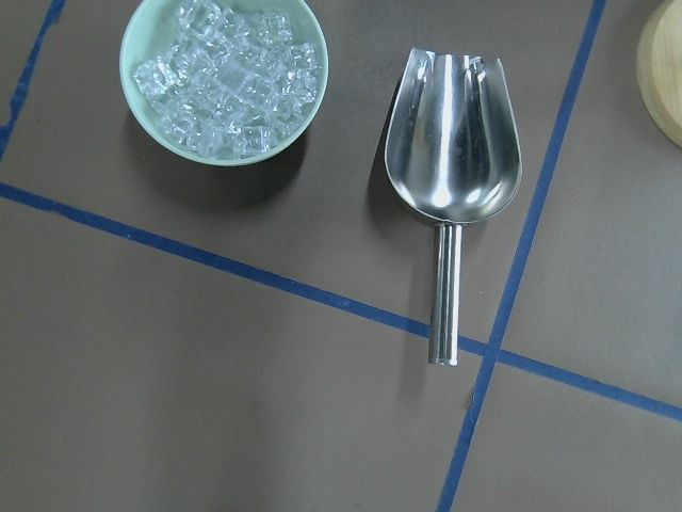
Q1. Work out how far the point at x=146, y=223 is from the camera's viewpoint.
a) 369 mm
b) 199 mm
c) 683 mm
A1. a

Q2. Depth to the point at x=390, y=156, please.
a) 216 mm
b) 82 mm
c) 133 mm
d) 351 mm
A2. d

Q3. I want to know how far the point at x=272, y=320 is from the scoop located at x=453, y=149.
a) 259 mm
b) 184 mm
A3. b

